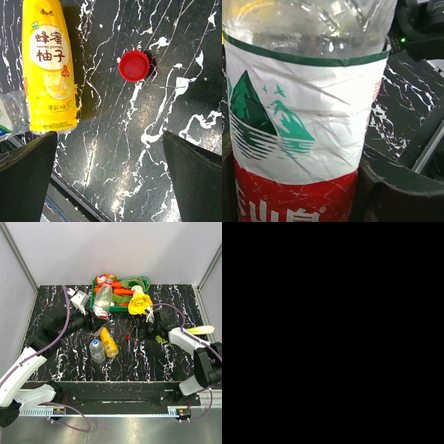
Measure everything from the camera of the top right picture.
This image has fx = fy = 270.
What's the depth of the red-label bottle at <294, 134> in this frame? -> Somewhere near 0.074 m.
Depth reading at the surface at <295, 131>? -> Depth: 0.074 m.
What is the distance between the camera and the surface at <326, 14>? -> 0.064 m or so.
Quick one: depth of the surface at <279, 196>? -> Approximately 0.082 m.
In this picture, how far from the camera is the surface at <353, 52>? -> The depth is 0.069 m.
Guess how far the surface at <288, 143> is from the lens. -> Depth: 0.075 m.
